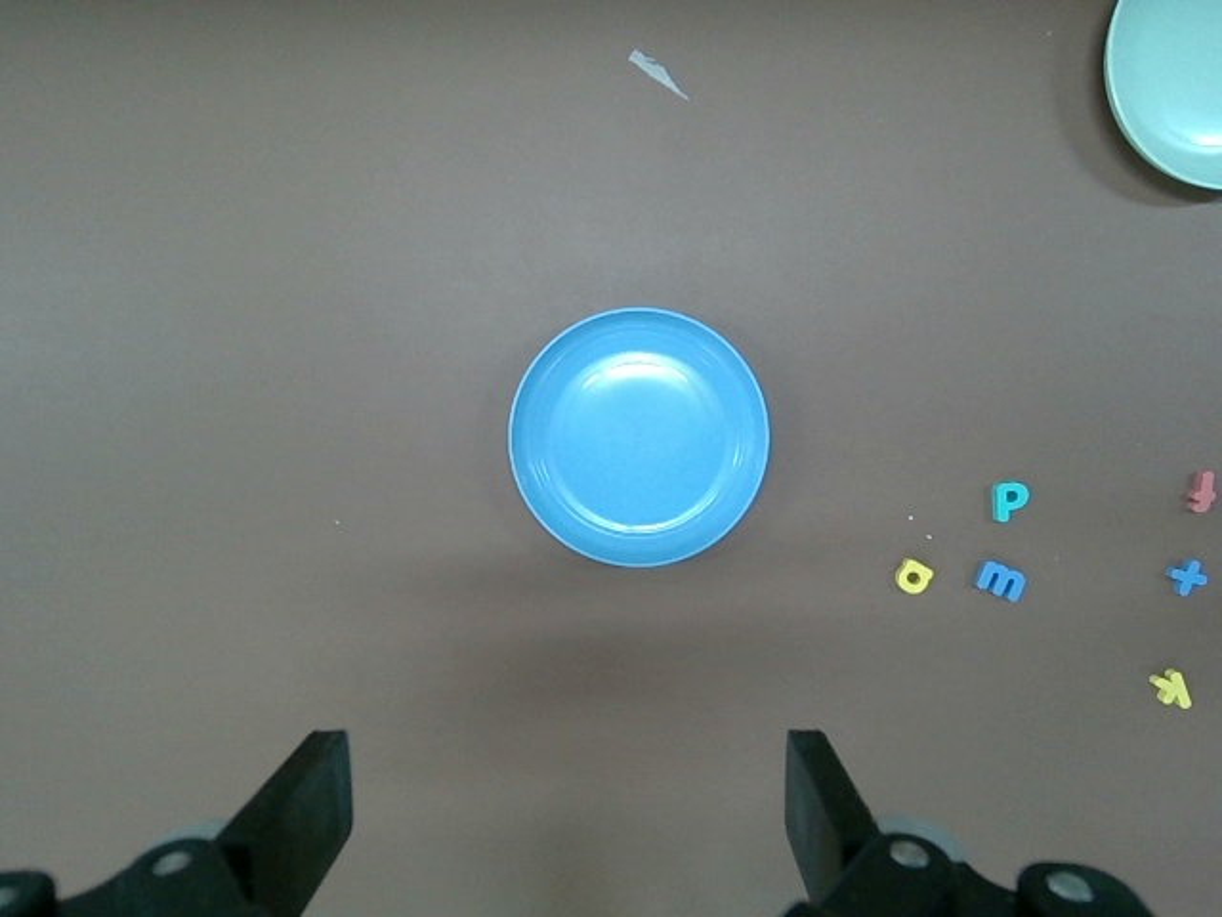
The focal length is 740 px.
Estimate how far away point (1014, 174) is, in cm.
56.3
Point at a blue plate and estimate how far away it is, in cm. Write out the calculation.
Location: (640, 436)
Edge pixels: (508, 437), (770, 437)
Size in the image = 770 − 508 = 262 px
Real size ≈ 19.8 cm
Depth = focal length × real size ÷ size in the image = 740 × 19.8 ÷ 262 = 55.9 cm
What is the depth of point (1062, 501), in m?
0.590
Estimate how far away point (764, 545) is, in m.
0.595
